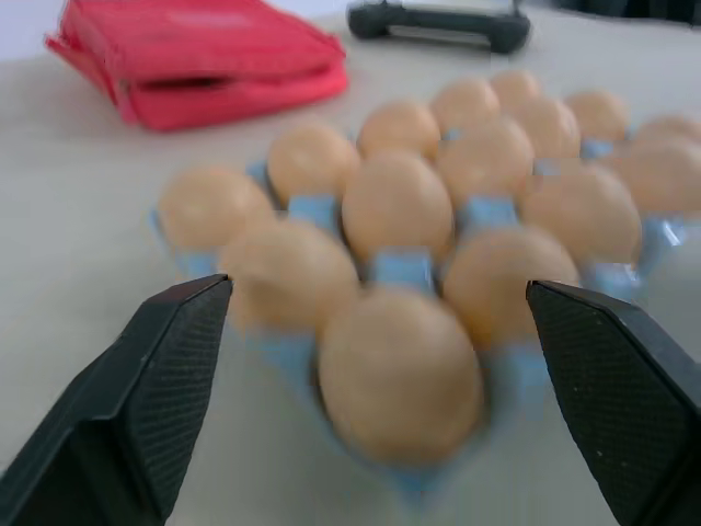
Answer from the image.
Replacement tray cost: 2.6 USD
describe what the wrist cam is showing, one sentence A gripper's two dark jaws are open in front of a blue tray of brown eggs on a pale table, with a red pouch and a black object behind.
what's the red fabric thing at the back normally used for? Carrying or storing small items
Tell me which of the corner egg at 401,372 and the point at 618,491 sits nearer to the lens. The closer one is the point at 618,491.
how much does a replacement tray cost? A replacement tray costs 2.6 USD.
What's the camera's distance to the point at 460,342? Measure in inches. It's roughly 3.9 inches from the lens.
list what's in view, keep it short Brown eggs, a blue egg tray, a red fabric pouch, a black object at the back, two gripper jaws and a pale tabletop.
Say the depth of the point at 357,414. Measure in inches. About 3.7 inches.
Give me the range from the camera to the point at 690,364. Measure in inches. 2.4 inches, roughly.
